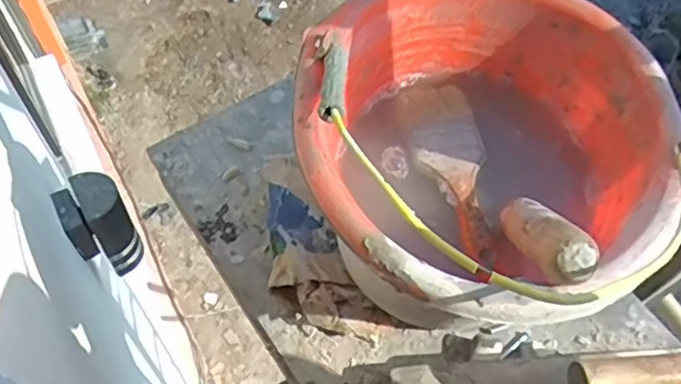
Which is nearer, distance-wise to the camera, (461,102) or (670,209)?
(670,209)

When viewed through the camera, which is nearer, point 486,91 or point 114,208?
point 486,91

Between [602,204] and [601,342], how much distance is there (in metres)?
0.148

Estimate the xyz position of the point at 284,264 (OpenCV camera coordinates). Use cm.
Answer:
(-5.0, 6.5, 57.1)

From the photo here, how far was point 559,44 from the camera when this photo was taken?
54.9 centimetres

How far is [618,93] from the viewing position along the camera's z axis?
516 millimetres

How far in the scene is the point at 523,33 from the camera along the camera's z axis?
56.2 cm

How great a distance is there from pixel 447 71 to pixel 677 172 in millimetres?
226

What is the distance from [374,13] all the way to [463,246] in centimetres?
19.9

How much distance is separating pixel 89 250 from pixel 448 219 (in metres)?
0.756

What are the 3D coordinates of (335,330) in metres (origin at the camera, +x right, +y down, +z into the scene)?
(-0.005, 0.122, 0.564)

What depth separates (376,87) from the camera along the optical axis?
0.563 m

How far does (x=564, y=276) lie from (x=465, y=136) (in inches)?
7.92

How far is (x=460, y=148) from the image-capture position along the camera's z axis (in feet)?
1.766

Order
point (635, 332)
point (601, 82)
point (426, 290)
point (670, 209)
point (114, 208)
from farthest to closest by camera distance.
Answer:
point (114, 208)
point (635, 332)
point (601, 82)
point (670, 209)
point (426, 290)

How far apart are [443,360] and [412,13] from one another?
301 mm

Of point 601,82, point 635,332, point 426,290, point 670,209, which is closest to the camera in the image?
point 426,290

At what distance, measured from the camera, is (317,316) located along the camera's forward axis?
0.555 m

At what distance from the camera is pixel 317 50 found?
0.447 metres

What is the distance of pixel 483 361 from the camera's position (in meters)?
0.545

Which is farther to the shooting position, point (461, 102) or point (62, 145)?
point (62, 145)

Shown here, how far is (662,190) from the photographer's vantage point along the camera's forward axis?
43.2 cm

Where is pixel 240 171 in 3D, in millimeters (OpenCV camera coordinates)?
(-103, -22, 659)
